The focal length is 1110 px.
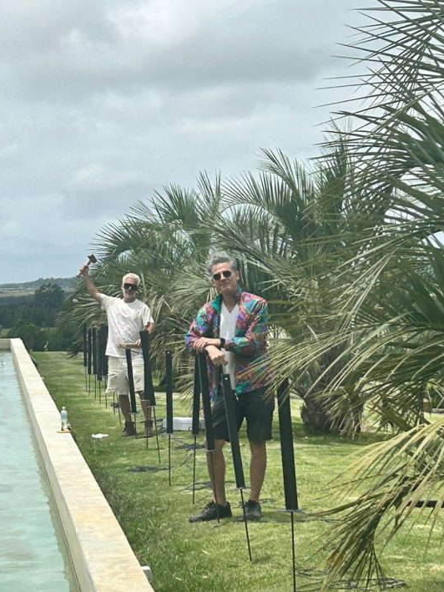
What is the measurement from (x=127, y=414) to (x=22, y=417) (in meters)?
3.73

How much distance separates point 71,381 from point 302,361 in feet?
57.3

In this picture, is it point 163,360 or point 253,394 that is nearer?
point 253,394

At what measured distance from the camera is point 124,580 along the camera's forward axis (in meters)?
4.80

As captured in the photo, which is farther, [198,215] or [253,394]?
[198,215]

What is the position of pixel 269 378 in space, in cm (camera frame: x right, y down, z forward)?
(28, 48, 648)

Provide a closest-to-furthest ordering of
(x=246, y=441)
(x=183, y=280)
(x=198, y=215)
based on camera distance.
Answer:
(x=246, y=441) → (x=183, y=280) → (x=198, y=215)

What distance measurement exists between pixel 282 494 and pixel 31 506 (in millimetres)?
1947

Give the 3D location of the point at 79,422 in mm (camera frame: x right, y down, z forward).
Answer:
(-1785, 1591, 13861)

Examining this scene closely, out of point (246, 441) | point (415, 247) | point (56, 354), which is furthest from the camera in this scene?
point (56, 354)

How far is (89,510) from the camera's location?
6289 millimetres

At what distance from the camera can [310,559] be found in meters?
6.00

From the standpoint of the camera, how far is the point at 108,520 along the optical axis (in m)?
6.00

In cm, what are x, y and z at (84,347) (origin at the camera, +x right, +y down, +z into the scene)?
(-264, 100, 2127)

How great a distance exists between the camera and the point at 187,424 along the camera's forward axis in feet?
39.9

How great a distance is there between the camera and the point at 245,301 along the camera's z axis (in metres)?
7.00

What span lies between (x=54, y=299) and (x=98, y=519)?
30.4 m

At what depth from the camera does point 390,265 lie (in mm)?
4544

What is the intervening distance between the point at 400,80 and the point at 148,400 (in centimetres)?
599

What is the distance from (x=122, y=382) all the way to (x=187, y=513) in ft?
14.5

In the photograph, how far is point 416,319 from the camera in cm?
451

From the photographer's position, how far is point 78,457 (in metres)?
8.45
